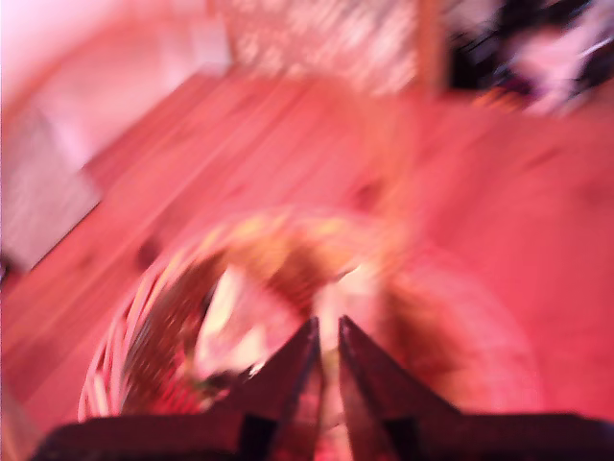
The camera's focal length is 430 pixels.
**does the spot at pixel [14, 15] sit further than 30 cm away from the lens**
Yep

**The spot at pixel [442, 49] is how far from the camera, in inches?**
Approximately 19.2 in.

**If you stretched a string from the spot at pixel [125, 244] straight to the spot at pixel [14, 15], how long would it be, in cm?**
I'd say 29.2 cm.

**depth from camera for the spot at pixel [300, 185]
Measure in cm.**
45.1 cm, roughly.

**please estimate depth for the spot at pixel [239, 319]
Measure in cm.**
Depth: 23.4 cm.

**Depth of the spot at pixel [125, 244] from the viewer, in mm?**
The depth is 467 mm.

